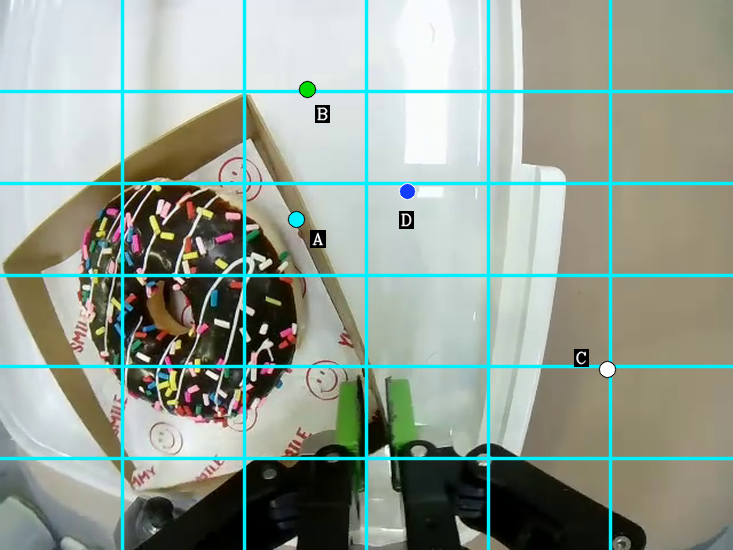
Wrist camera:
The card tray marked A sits 6 inches from the camera.
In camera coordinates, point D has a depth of 6 inches.
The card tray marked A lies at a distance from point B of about 2 inches.
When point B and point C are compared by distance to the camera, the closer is point B.
